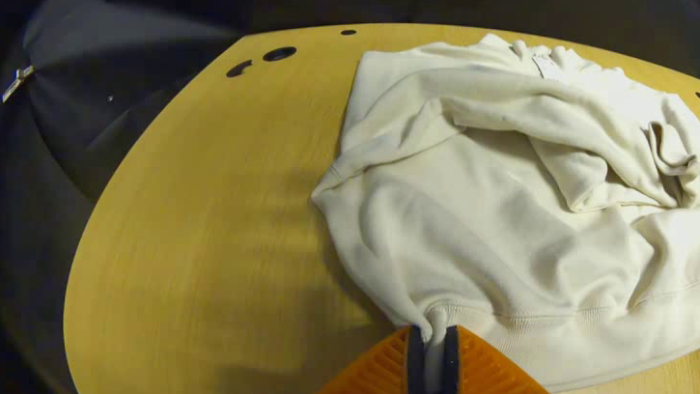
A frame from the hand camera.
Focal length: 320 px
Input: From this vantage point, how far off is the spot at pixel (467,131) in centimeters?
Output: 25.1
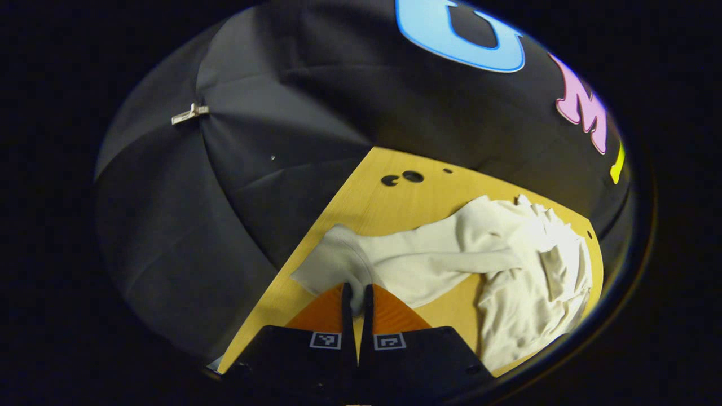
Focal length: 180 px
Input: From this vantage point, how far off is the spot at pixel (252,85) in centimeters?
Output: 30.6
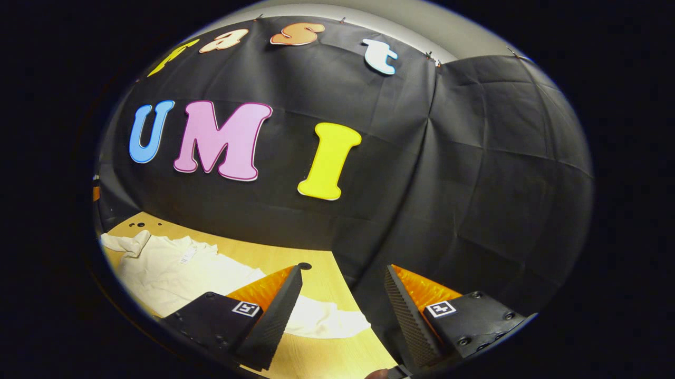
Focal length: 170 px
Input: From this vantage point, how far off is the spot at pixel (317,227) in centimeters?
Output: 70.4
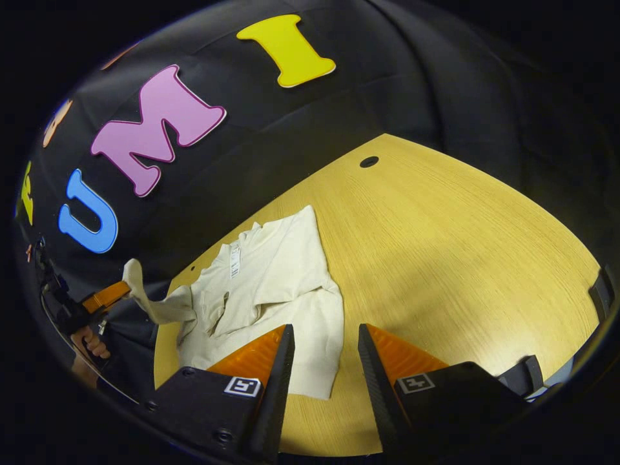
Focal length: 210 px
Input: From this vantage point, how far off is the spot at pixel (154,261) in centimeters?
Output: 64.4
